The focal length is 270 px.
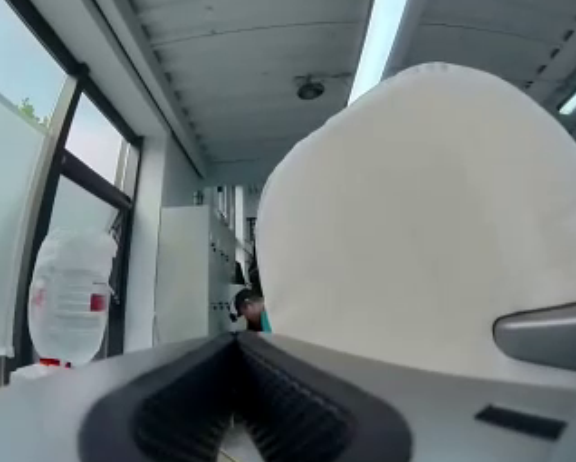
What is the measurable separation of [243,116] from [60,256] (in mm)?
2265

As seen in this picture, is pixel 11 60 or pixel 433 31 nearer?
pixel 11 60

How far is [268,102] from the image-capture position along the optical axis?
236.5 centimetres

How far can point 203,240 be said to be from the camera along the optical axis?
1963 mm

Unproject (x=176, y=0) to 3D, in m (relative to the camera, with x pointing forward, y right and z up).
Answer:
(1.247, -0.638, 1.441)

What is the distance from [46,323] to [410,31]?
2.40 m

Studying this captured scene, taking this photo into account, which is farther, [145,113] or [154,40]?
[145,113]

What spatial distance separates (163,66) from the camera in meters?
1.74

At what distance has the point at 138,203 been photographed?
78.89 inches

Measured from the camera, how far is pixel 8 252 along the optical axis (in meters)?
0.89

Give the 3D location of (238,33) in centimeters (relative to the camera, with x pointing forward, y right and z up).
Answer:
(158.7, -29.8, 137.7)

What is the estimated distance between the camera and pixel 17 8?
682 millimetres

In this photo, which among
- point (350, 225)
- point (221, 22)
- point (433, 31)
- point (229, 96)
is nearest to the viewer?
point (350, 225)

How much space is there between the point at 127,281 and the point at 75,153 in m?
1.04

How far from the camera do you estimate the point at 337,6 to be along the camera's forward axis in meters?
1.47

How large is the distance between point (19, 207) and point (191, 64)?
63.02 inches

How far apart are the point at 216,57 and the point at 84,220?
5.154ft

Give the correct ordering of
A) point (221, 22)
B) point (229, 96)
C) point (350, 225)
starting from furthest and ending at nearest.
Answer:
point (229, 96), point (221, 22), point (350, 225)

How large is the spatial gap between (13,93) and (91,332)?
127.3 cm

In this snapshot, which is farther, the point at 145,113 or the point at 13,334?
the point at 145,113

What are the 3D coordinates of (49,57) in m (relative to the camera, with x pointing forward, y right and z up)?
(1.031, -1.390, 1.034)

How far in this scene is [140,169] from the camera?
2.08 metres

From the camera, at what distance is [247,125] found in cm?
268.5
